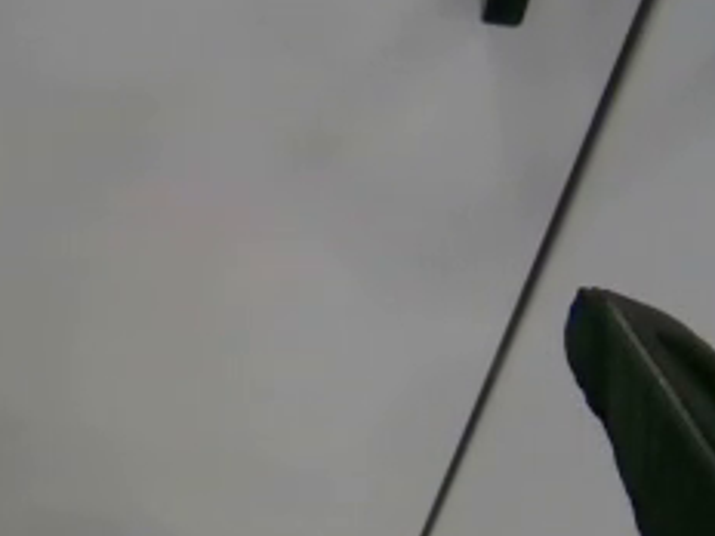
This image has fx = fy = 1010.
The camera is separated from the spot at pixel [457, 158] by 32.9 cm.
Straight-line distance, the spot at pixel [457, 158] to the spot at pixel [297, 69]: 5.7 cm.
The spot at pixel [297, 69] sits 31.3 cm from the camera.
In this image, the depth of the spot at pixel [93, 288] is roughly 38.9 cm.
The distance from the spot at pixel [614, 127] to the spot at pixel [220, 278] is 14.3 cm.
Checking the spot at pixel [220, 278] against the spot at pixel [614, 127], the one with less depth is the spot at pixel [614, 127].
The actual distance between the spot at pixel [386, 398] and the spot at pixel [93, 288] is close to 12.4 cm.
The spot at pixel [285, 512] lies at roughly 47.6 cm from the camera.
